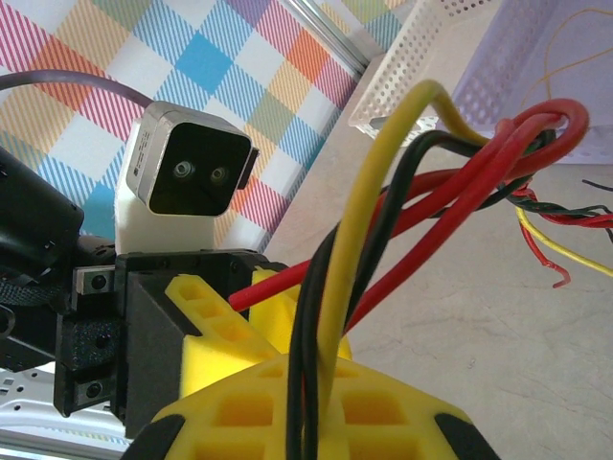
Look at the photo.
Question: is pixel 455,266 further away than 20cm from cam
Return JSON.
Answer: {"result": true}

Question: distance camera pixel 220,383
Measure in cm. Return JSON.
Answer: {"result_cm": 7.5}

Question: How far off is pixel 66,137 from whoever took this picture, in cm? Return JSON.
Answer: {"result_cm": 64.1}

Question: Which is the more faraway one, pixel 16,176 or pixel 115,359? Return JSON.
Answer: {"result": "pixel 16,176"}

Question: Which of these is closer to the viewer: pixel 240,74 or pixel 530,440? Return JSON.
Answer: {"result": "pixel 530,440"}

